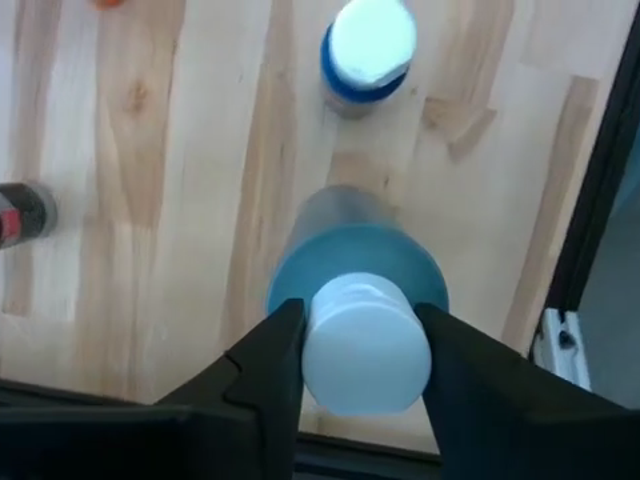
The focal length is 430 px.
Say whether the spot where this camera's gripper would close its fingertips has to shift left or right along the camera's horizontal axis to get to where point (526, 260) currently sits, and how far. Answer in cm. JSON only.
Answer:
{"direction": "right", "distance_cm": 10.8}

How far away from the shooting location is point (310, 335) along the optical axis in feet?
0.290

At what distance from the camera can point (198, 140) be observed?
0.236m

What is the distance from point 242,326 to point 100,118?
0.141m

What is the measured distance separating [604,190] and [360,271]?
0.639 ft

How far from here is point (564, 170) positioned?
0.775 ft

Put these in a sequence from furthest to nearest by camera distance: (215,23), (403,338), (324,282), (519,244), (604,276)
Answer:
(604,276) → (519,244) → (215,23) → (324,282) → (403,338)

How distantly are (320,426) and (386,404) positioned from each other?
200mm

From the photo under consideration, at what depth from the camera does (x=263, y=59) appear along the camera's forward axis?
0.746ft

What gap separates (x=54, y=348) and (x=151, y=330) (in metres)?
0.063

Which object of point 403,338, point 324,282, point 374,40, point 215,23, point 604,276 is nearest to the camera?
point 403,338

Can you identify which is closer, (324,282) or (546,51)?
(324,282)

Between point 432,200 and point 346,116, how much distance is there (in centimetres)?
6.7

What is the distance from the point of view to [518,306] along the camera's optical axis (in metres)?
0.253

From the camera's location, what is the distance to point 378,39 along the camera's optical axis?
133 millimetres

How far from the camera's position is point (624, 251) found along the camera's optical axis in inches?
42.01

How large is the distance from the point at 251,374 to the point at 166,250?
7.79 inches

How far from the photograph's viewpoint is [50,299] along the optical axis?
25.6cm

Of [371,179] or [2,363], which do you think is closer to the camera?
[371,179]

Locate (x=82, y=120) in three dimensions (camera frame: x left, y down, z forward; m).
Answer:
(0.130, -0.065, 0.235)

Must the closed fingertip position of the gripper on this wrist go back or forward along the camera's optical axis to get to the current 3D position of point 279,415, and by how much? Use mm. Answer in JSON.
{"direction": "back", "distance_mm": 36}

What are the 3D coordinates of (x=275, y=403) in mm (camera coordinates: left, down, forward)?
(7, 27, 70)

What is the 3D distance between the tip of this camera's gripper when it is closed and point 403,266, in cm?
1.9

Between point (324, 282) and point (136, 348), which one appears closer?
point (324, 282)

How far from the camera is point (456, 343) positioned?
0.081 m

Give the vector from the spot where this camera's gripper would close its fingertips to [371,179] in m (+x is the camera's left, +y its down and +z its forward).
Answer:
(-0.018, -0.053, 0.130)

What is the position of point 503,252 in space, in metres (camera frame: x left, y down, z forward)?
(-0.105, 0.007, 0.246)
